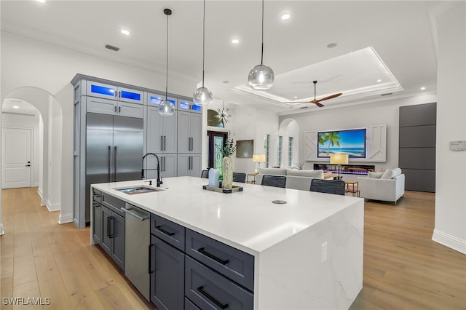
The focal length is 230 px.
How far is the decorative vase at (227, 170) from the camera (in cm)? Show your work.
Edges: (227, 156), (227, 189)
Physical size ≈ 36.1 cm
Size in the image = 189 − 156 = 33 px
Depth = focal length × physical size / size in the image = 230 × 36.1 / 33 = 251.6 cm
